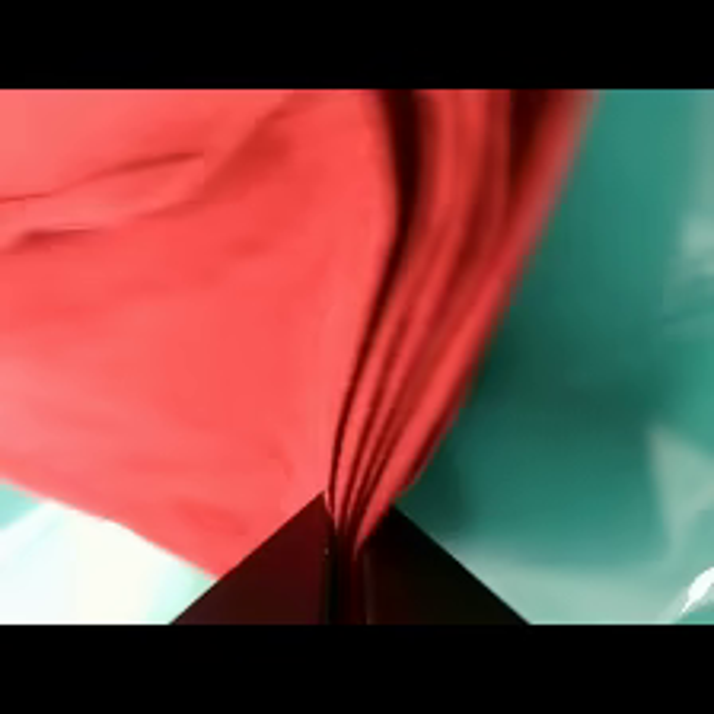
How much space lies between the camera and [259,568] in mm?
123

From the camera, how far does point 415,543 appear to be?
0.134 metres

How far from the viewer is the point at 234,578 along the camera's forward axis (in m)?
0.120

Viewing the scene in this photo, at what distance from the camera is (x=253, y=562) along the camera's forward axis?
126mm

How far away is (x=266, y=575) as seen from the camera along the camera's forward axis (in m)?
0.121

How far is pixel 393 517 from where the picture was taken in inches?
5.78
